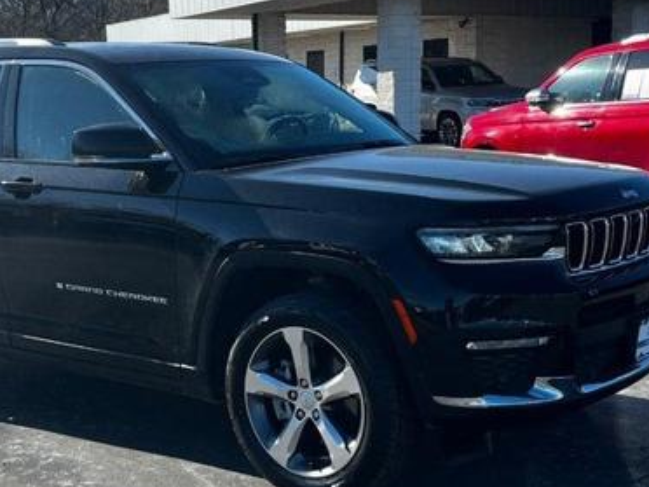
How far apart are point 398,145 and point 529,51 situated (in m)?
22.0

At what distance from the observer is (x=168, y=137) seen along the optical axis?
177 inches

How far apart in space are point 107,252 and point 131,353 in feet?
1.48

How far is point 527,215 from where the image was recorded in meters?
3.80

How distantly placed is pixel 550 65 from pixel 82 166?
23.3m

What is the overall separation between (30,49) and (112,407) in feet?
6.19

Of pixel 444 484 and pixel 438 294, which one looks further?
pixel 444 484

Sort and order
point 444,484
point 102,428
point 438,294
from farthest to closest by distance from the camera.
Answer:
point 102,428, point 444,484, point 438,294

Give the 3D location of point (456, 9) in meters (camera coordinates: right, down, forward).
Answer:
(3.00, -5.33, 24.68)

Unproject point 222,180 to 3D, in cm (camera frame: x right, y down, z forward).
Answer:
(-41, -25, 430)

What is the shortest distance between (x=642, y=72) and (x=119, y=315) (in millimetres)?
7057

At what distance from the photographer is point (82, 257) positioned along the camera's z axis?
468cm

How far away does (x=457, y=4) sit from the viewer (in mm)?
24415

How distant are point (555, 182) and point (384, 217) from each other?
0.72m

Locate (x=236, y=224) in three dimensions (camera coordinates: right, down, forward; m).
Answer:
(-0.34, -0.07, 4.18)

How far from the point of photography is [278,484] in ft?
13.9

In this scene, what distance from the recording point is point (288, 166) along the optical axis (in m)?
4.48

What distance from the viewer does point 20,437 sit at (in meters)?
5.13

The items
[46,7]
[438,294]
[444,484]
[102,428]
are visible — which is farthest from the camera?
[46,7]

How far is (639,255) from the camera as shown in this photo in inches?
172

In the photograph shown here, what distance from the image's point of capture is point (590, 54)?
1080cm

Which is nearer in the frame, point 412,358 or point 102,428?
point 412,358
